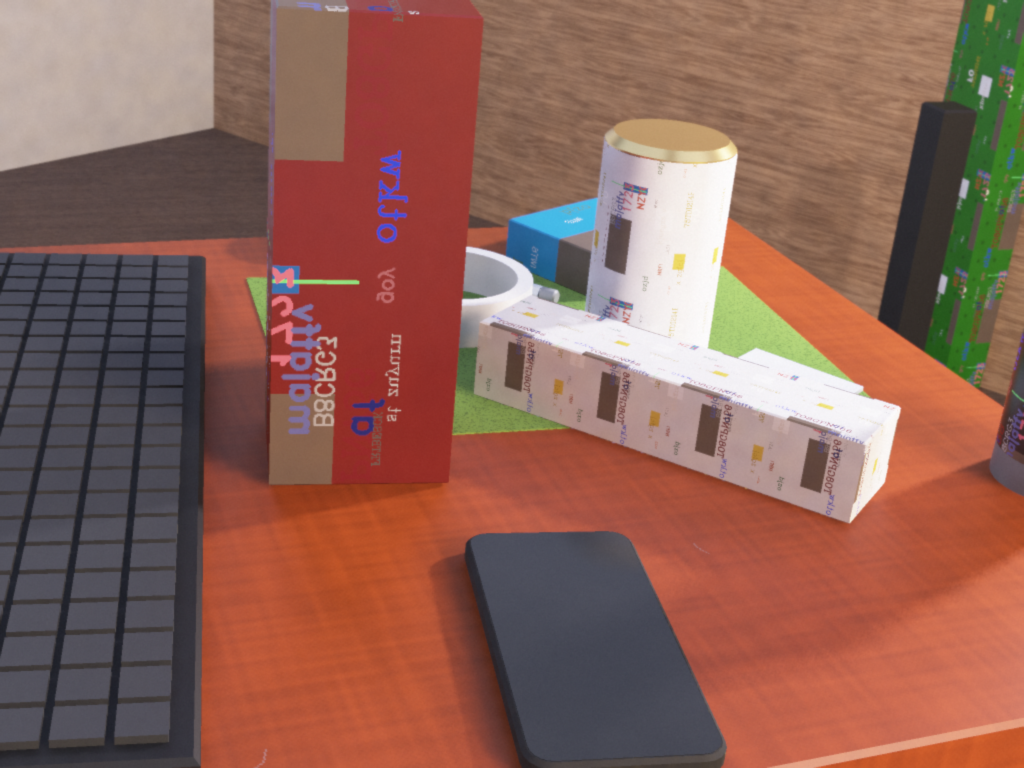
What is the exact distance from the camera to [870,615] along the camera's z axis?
56.8 cm

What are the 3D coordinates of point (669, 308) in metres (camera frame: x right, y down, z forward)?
(0.079, -0.038, 0.728)

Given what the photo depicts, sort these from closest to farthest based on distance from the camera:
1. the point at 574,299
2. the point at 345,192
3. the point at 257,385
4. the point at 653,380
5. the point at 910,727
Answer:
the point at 910,727 < the point at 345,192 < the point at 653,380 < the point at 257,385 < the point at 574,299

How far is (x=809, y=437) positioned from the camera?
0.627 metres

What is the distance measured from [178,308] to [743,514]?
1.006 feet

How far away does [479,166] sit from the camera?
374.9cm

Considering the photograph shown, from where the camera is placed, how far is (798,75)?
312.5cm

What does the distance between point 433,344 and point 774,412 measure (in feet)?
0.501

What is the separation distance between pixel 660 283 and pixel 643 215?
0.036 meters

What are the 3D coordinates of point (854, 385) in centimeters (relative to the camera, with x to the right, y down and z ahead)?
(17.9, 0.1, 76.1)

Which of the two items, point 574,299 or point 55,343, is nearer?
point 55,343

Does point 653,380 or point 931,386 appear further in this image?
point 931,386

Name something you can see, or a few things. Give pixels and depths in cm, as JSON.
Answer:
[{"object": "box", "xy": [688, 405], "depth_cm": 65.3}]

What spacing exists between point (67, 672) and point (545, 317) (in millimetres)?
316

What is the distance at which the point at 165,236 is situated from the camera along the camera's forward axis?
3474 mm

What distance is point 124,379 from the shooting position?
66.3cm

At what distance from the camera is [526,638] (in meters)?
0.520

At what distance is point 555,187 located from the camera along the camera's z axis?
361.7 cm
